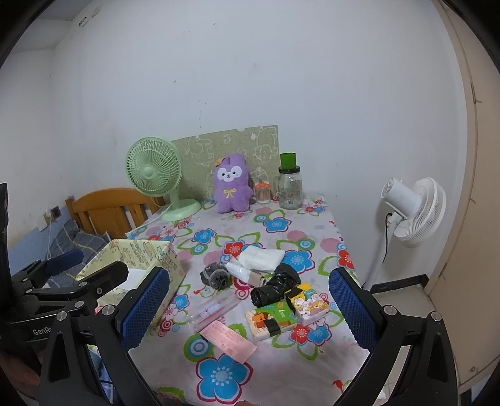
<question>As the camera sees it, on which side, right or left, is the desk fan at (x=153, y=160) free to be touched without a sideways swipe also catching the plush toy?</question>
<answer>left</answer>
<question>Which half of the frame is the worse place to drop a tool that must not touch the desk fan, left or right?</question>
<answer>left</answer>
